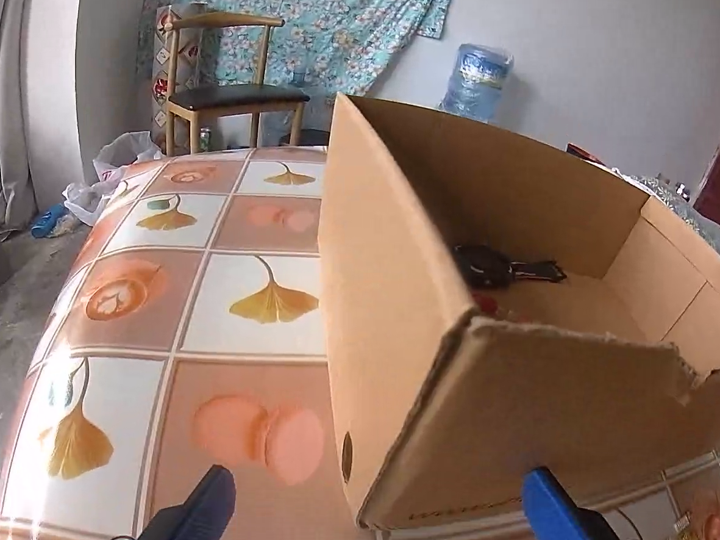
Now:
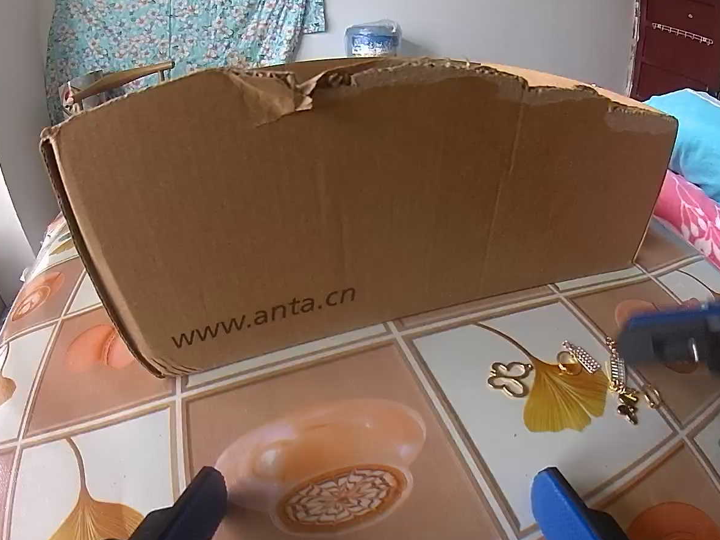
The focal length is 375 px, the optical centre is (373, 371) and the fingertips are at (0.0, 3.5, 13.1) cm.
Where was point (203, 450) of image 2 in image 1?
out of view
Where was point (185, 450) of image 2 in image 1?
out of view
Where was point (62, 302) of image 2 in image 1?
[169, 322]
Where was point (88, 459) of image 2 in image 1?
out of view
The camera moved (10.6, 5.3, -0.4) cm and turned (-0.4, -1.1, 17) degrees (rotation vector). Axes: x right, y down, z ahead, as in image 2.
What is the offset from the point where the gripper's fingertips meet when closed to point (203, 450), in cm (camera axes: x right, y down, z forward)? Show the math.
In image 1: out of view, so can't triangulate
Estimated depth ≈ 12.3 cm
Right of the camera ≈ -6.1 cm
Down from the camera ≈ 2.8 cm
From the fingertips = (right, down, depth) − fingertips = (-6.1, 2.8, 12.3) − (0.0, 3.5, 13.1) = (-6.1, -0.7, -0.8) cm
Between the fingers? no
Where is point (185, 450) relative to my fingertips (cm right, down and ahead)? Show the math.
In image 1: out of view, so can't triangulate
Estimated depth ≈ 12.2 cm
Right of the camera ≈ -6.8 cm
Down from the camera ≈ 2.9 cm
From the fingertips = (right, down, depth) − fingertips = (-6.8, 2.9, 12.2) − (0.0, 3.5, 13.1) = (-6.8, -0.6, -0.9) cm
Between the fingers? no
